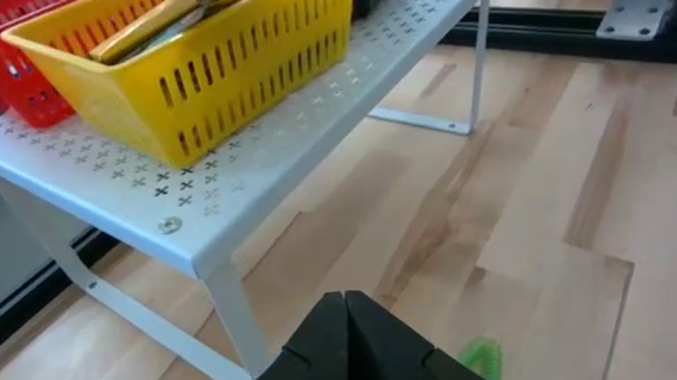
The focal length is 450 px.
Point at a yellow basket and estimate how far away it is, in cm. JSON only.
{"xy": [170, 99], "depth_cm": 18.0}
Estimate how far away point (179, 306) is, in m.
0.329
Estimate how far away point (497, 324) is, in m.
0.273
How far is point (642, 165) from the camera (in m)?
0.347
